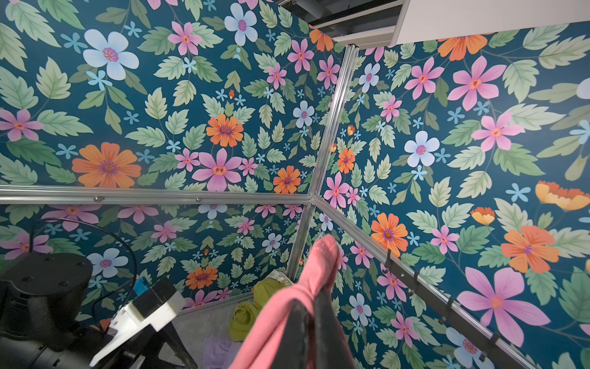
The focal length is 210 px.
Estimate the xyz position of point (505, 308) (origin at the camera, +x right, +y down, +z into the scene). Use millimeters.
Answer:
(382, 239, 401)

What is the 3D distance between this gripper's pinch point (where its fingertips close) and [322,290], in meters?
0.010

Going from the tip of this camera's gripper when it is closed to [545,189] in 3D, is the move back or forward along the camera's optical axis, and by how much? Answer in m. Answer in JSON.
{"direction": "forward", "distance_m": 0.268}

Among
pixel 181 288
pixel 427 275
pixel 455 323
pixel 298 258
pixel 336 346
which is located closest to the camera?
pixel 336 346

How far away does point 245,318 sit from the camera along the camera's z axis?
677 millimetres

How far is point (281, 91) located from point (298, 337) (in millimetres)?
681

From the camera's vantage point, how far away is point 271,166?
74.0 cm

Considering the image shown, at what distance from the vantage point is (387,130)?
61.4cm

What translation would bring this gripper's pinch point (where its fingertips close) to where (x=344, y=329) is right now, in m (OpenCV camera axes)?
(0.126, 0.445, 0.627)

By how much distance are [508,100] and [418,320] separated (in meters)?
0.515

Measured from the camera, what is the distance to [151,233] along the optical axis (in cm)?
60.6

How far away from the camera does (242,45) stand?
56.7cm

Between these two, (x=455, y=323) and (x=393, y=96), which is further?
(x=393, y=96)

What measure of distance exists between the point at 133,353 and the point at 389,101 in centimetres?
71.0

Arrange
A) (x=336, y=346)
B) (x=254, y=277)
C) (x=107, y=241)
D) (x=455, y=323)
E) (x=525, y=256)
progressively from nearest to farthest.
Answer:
(x=336, y=346), (x=525, y=256), (x=455, y=323), (x=107, y=241), (x=254, y=277)

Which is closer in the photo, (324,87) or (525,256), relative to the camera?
(525,256)

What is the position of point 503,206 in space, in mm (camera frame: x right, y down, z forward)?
(382, 53, 406)

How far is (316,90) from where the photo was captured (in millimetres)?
732

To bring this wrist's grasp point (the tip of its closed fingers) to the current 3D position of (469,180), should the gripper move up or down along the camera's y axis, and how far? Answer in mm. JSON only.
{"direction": "up", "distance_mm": 46}

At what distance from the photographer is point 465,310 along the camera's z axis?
44.9 cm

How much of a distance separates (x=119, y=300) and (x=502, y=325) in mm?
972

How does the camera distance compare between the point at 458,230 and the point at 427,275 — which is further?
the point at 427,275

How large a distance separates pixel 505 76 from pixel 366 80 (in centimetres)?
36.2

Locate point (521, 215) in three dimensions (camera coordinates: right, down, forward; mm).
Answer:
(397, 66, 386)

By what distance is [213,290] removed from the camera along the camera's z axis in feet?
2.594

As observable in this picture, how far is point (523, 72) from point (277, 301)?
566 millimetres

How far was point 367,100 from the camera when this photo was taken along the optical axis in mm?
680
